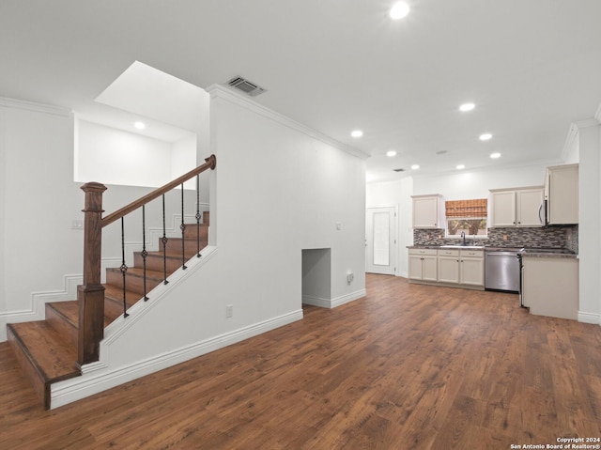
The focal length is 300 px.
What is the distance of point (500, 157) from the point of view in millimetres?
6102

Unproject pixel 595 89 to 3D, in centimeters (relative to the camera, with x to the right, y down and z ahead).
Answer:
(316, -144, 323)

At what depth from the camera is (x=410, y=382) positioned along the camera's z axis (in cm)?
247

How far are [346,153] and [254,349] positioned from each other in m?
3.63

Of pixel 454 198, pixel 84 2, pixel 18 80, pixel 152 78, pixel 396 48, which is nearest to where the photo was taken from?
pixel 84 2

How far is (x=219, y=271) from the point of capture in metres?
3.17

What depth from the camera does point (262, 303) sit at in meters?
3.71

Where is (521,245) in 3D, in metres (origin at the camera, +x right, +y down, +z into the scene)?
(4.83, 0.45, 6.59)

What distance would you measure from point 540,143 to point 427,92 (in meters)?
3.30

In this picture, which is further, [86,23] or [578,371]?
[578,371]

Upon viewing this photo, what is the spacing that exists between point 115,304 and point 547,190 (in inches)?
241

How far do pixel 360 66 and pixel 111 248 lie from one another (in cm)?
379

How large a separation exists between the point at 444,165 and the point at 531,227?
7.29 feet

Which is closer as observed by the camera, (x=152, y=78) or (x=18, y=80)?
(x=18, y=80)

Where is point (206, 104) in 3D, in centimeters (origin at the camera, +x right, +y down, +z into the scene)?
(-135, -172, 433)

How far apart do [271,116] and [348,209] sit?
225 centimetres

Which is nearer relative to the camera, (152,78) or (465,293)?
(152,78)

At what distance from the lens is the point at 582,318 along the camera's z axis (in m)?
4.17

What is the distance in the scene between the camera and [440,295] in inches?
235

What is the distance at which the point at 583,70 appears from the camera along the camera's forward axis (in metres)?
2.87

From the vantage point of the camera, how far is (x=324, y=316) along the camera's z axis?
4469 millimetres

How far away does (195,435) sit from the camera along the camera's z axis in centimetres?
182

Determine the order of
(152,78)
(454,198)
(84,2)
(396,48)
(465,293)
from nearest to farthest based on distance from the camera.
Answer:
(84,2)
(396,48)
(152,78)
(465,293)
(454,198)
